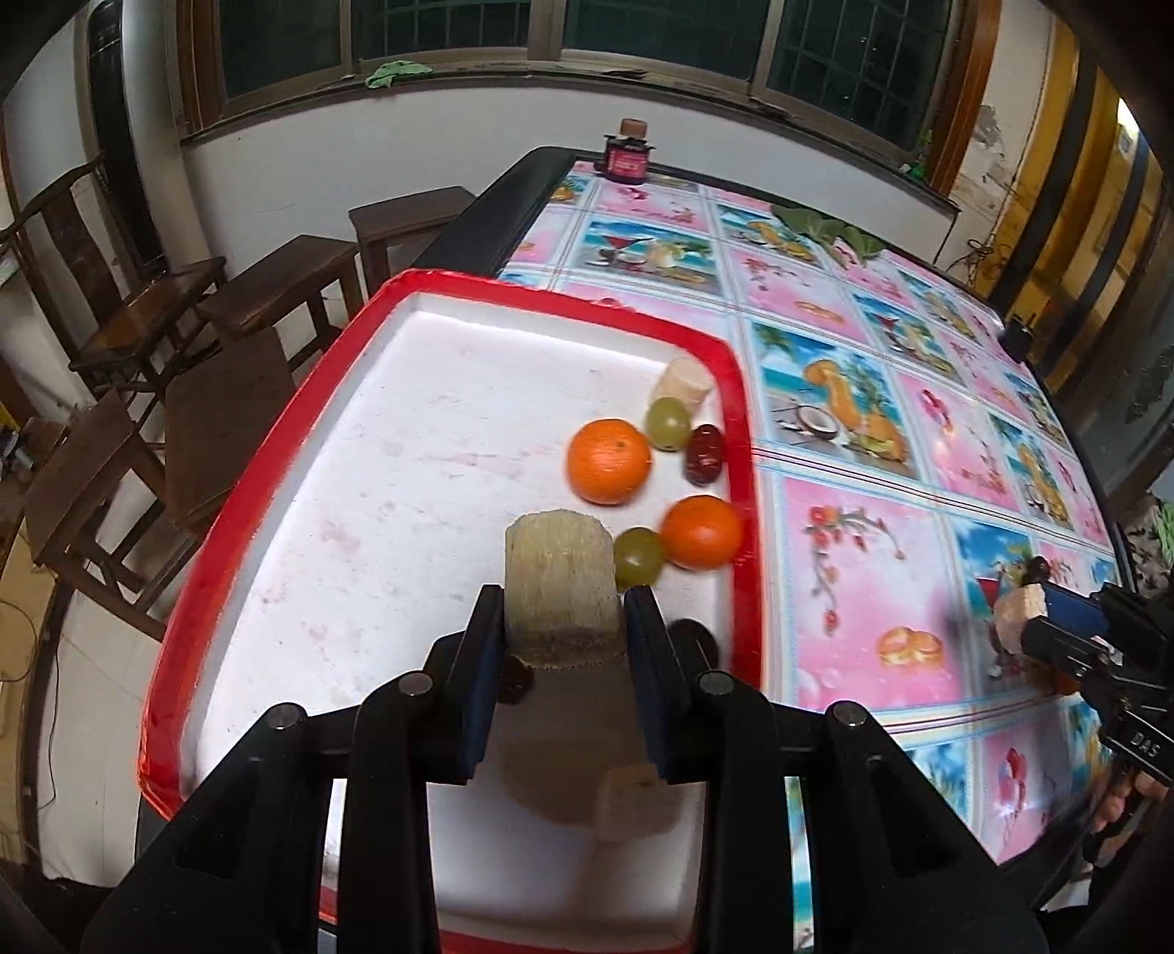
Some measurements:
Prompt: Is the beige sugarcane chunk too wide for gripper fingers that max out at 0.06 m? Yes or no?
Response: no

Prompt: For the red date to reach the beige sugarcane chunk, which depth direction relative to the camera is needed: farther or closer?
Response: closer

